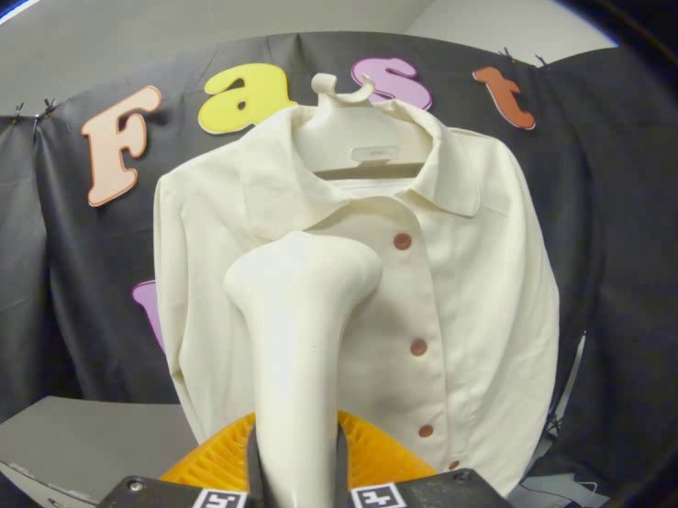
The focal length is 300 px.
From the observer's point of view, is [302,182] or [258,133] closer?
[302,182]

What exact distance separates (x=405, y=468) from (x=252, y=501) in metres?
0.05

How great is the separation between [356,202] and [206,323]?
159mm

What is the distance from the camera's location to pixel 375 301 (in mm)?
229

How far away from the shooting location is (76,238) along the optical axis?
1.798 ft

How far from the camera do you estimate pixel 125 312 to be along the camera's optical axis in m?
0.58

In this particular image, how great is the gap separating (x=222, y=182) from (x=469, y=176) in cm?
22.1

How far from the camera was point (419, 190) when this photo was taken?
229 millimetres

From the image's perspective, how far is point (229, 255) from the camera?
0.23 metres

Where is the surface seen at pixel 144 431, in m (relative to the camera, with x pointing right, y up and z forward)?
(-0.304, -0.319, 0.321)

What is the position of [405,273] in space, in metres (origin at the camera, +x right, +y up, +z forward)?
(0.053, -0.017, 0.232)

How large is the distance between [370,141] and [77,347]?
0.80 metres

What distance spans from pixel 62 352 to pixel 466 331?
0.85 m

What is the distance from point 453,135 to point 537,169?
579 millimetres

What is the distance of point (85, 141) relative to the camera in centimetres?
53.6

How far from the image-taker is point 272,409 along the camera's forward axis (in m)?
0.11

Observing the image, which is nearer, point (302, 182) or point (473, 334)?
point (302, 182)

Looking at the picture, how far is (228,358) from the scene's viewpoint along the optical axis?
0.705 ft

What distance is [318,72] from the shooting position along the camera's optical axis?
610 mm

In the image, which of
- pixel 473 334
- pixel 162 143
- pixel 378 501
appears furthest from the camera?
pixel 162 143

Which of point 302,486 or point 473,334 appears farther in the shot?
point 473,334

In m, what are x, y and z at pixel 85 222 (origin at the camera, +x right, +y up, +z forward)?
(-0.621, 0.118, 0.553)

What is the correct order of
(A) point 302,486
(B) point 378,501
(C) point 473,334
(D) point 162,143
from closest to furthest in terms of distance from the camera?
(B) point 378,501 < (A) point 302,486 < (C) point 473,334 < (D) point 162,143
